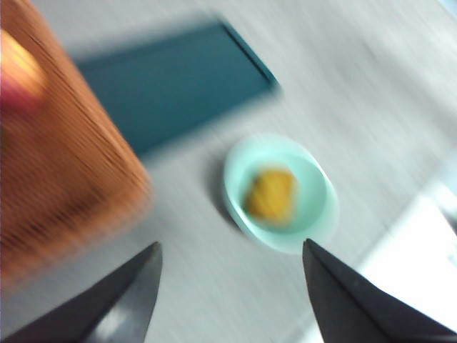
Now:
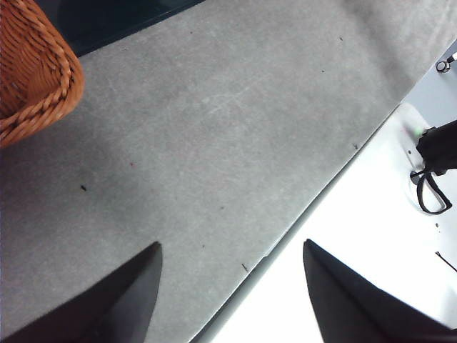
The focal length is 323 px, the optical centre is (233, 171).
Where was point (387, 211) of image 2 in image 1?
[423, 294]
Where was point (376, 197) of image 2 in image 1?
[411, 280]
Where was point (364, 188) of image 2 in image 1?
[397, 270]
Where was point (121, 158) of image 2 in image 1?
[169, 243]
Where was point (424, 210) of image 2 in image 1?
out of view
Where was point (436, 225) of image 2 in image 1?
out of view
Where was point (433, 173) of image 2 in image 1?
out of view
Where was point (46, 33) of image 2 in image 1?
[119, 148]
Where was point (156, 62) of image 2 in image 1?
[200, 158]
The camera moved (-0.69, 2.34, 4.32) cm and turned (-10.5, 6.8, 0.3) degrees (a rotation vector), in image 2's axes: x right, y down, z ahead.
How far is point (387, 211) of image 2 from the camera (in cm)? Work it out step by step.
In image 1: (423, 294)
Lens distortion: small
Corrected for the turn = (423, 294) rotated by (10.5, -6.8, -0.3) degrees = (367, 224)
Disparity in x = 367 - 387 = -20 px
Pixels from centre = 367 - 233 = 134 px
Depth = (focal length · move right - pixels from centre · move ahead) / disparity = (323 · (-0.69) - 134 · 4.32) / (-20) = (-222.87 - 578.88) / (-20) = -801.75 / (-20) = 40.1 cm
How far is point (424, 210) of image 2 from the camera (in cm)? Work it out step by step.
In image 1: out of view, so can't triangulate
Depth by eye ≈ 43.9 cm
